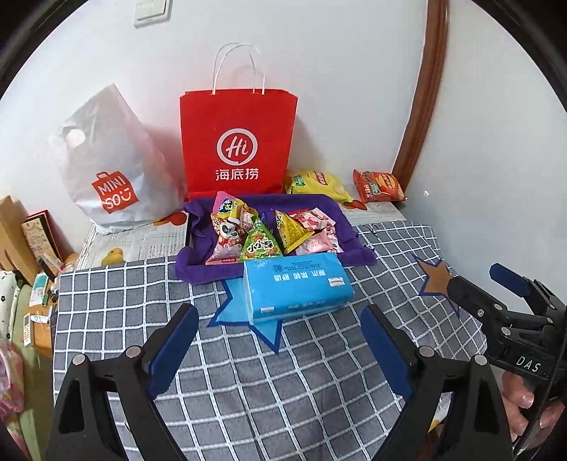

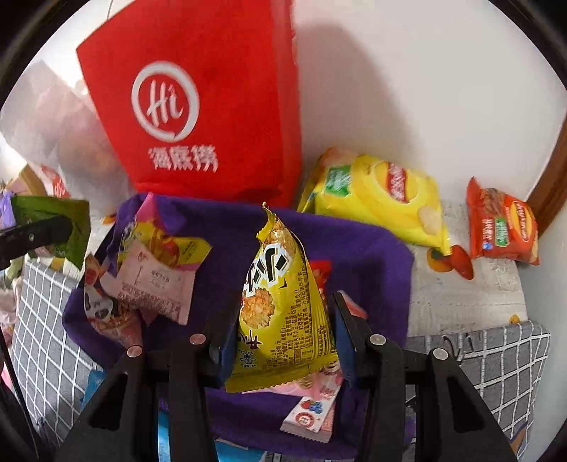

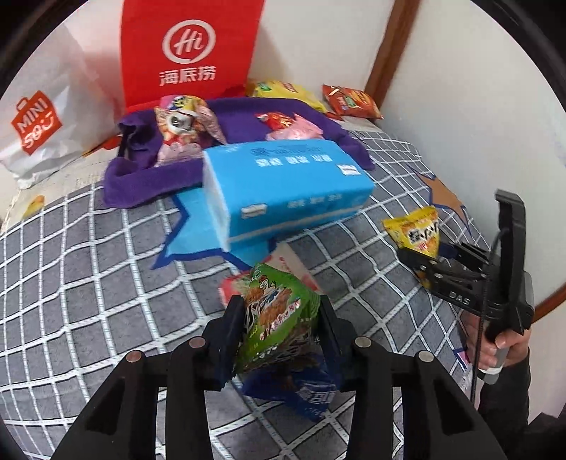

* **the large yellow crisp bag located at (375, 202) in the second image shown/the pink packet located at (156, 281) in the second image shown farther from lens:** large yellow crisp bag
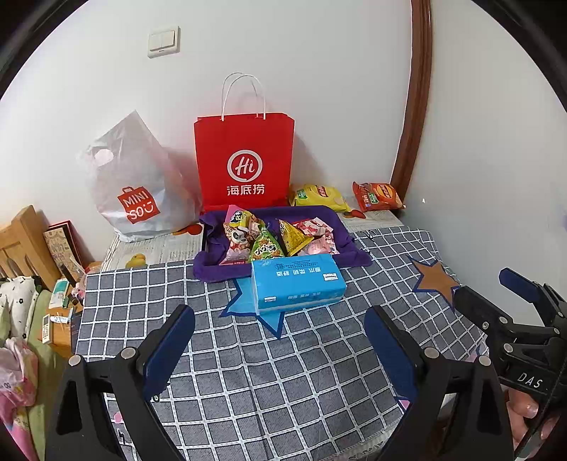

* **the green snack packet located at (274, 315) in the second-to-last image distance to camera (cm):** 9
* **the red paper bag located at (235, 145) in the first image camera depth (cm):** 41
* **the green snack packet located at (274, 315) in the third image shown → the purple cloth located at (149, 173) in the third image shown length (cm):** 18
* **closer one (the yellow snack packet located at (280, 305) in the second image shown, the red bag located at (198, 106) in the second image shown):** yellow snack packet
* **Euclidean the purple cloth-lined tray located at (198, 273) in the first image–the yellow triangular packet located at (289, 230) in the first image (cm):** 18
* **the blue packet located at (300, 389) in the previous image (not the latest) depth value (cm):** 12
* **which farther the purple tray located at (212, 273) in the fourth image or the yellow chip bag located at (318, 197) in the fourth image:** yellow chip bag
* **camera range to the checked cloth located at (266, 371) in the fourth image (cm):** 29
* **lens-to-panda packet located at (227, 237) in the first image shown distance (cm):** 36
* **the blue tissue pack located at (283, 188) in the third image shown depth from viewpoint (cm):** 17
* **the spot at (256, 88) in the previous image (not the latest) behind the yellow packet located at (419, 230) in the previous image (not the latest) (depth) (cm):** 15
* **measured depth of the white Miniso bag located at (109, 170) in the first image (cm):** 30
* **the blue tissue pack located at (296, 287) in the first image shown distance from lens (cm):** 30
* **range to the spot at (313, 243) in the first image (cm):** 42
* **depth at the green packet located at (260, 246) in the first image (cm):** 37
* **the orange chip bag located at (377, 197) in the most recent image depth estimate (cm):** 68
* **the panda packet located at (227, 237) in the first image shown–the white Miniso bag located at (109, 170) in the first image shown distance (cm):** 27
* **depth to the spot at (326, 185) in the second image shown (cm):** 22
